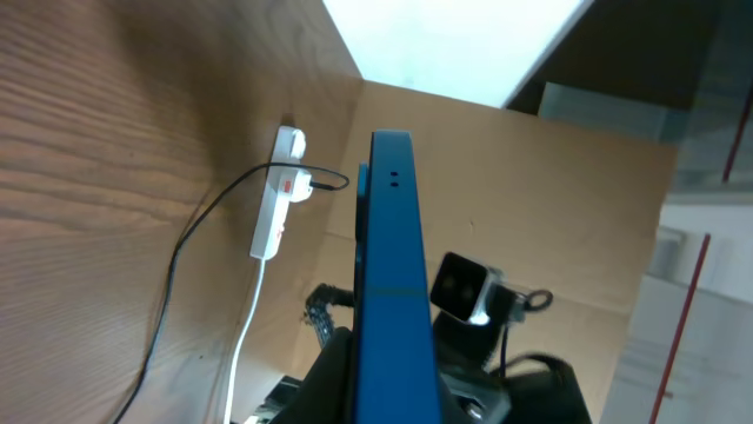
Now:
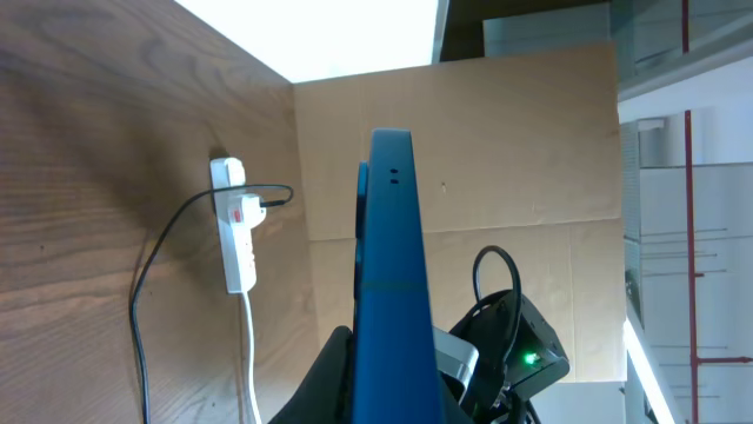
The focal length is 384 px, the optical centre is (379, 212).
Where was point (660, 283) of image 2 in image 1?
[628, 389]
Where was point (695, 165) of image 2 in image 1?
[699, 289]
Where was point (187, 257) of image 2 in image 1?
[232, 209]
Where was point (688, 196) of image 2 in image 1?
[682, 315]
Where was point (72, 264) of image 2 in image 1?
[147, 180]
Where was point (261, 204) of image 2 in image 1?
[311, 183]
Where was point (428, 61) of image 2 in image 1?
[498, 104]
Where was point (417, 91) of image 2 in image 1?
[478, 129]
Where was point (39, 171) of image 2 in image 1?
[156, 84]
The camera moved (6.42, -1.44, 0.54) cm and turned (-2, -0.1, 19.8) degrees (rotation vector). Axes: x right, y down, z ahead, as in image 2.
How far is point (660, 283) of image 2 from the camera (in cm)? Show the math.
In image 1: (628, 389)
Lens distortion: small
Corrected for the turn = (628, 389) rotated by (2, 0.1, -19.8) degrees = (669, 280)
Parallax in x = 669 - 660 = 9 px, too small to triangulate
Estimated depth ≈ 278.9 cm
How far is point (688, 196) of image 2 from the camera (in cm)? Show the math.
In image 1: (682, 315)
Lens distortion: small
Corrected for the turn = (682, 315) rotated by (2, 0.1, -19.8) degrees = (697, 193)
Parallax in x = 697 - 688 = 9 px, too small to triangulate
Estimated depth ≈ 267.3 cm
